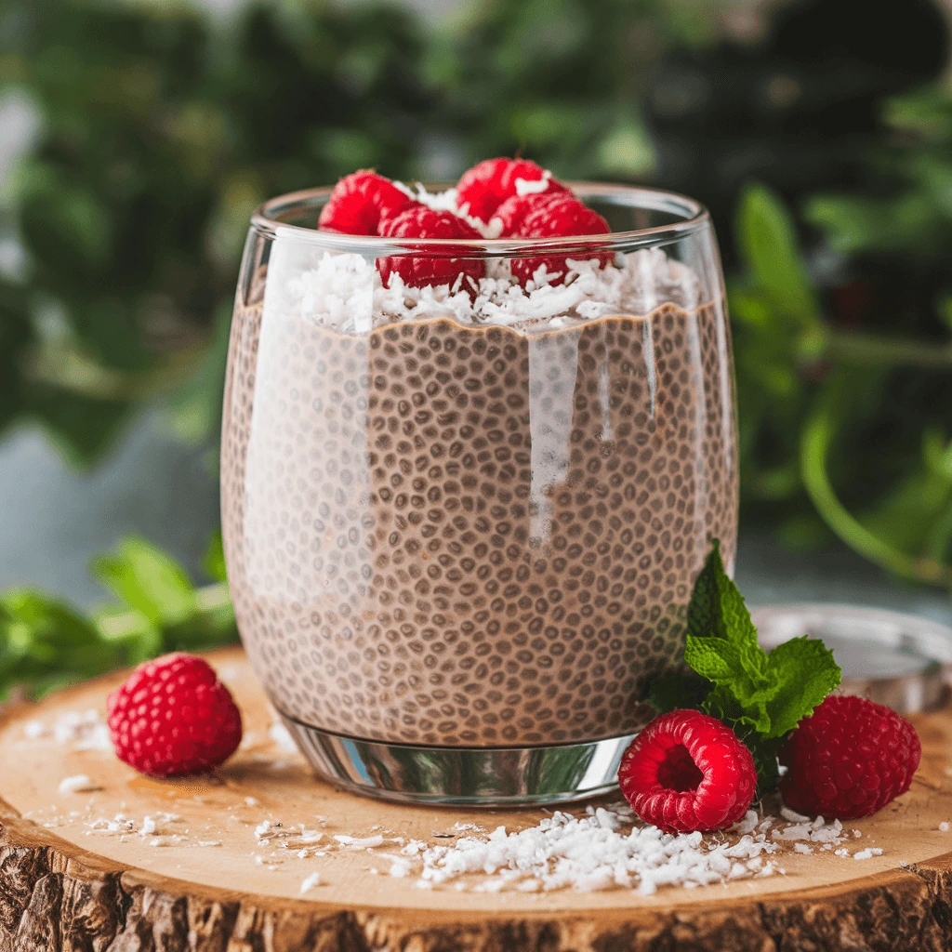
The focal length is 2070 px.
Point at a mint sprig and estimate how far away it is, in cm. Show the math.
Location: (744, 672)
Opposite edges: (692, 592), (787, 733)
Apparent span = √((787 - 692)² + (733 - 592)²) = 170 px
Actual span ≈ 2.7 cm
Depth = focal length · actual span / apparent span = 2070 · 2.7 / 170 = 32.9 cm
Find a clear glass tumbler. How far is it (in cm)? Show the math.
Location: (474, 493)
Opposite edges: (407, 798), (579, 184)
Apparent span = √((579 - 407)² + (798 - 184)²) = 638 px
Actual span ≈ 10.1 cm
Depth = focal length · actual span / apparent span = 2070 · 10.1 / 638 = 32.8 cm
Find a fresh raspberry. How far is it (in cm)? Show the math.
Location: (687, 773)
Opposite edges: (622, 761), (756, 786)
Apparent span = √((756 - 622)² + (786 - 761)²) = 136 px
Actual span ≈ 2.1 cm
Depth = focal length · actual span / apparent span = 2070 · 2.1 / 136 = 32.0 cm
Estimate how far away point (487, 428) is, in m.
0.318
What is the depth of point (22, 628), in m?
0.413
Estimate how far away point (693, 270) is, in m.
0.337
